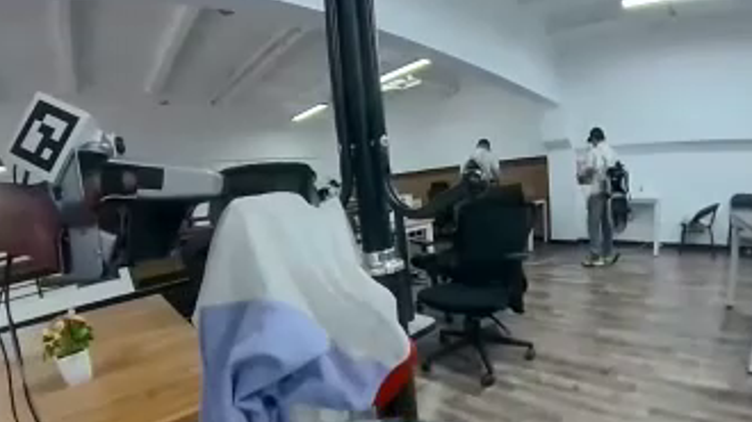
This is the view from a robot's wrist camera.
[request] How far does the hanging garment lie from the point of view of this shot in inches?
[reply] Around 10.1 inches
[request] Ignore everything else; how wide is the hanging garment in inches?
[reply] Around 6.8 inches
